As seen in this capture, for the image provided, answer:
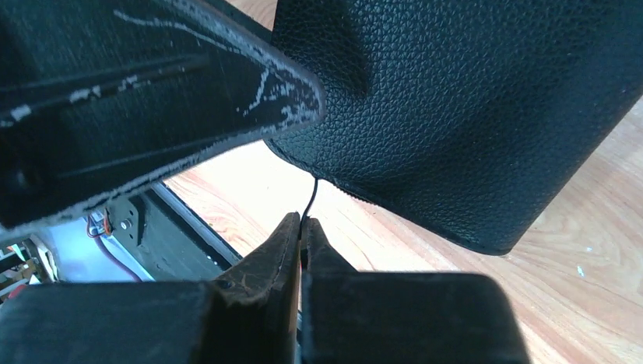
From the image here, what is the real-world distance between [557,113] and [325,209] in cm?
12.2

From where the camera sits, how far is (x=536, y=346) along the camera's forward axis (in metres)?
0.16

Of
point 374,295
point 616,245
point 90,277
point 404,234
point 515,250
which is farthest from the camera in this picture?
point 90,277

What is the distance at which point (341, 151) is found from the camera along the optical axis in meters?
0.13

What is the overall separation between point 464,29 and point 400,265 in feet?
0.40

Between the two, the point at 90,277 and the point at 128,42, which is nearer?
the point at 128,42

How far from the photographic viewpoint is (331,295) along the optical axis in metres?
0.03

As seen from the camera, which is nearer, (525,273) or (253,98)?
(253,98)

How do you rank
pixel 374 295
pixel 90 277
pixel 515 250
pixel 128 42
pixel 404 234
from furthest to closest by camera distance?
pixel 90 277 → pixel 404 234 → pixel 515 250 → pixel 128 42 → pixel 374 295

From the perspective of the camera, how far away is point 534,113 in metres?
0.10

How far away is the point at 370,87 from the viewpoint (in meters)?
0.12

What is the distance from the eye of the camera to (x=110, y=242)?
1.304 ft

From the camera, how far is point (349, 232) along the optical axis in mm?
190

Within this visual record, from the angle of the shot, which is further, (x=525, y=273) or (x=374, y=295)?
(x=525, y=273)

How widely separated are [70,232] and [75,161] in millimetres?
542

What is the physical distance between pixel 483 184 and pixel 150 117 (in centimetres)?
10.2

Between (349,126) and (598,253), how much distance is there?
0.11m

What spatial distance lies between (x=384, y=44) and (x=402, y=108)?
0.071ft

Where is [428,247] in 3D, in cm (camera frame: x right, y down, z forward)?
(5.3, 3.3, 16.6)

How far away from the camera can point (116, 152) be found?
0.252ft

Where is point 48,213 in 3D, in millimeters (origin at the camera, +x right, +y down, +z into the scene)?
(-59, 7, 71)

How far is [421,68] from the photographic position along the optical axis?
10.7cm

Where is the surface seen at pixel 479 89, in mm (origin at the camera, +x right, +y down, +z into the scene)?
(48, -29, 103)
